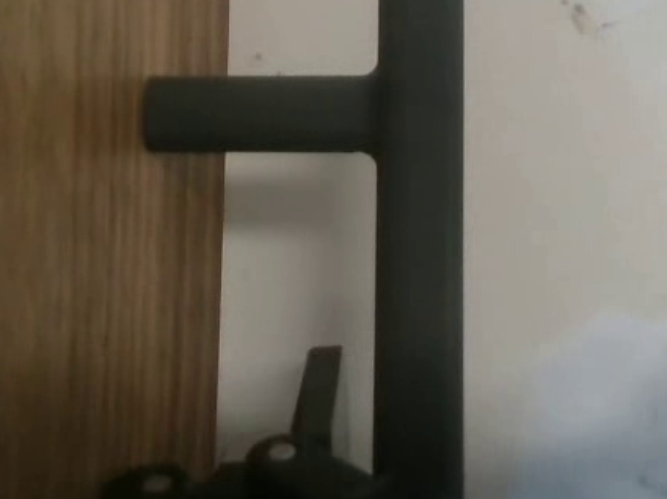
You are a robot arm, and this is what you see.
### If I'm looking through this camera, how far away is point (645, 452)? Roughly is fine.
Approximately 22cm.

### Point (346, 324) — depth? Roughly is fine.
I'd estimate 23cm.

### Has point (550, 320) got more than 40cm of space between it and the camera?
no

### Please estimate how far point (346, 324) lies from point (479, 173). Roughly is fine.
Straight line: 5cm.

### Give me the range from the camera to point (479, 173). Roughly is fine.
It's roughly 23cm from the lens.

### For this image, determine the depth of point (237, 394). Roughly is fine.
The depth is 23cm.

